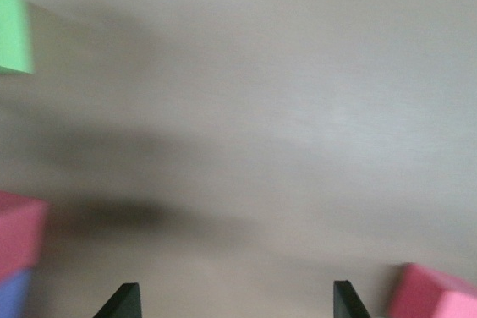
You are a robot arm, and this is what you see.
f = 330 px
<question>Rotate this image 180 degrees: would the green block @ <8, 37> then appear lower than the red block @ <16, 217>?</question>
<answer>Yes</answer>
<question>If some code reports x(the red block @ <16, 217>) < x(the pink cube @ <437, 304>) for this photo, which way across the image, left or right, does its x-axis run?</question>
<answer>Right</answer>
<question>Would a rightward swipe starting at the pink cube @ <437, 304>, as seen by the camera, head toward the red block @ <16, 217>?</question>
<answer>No</answer>
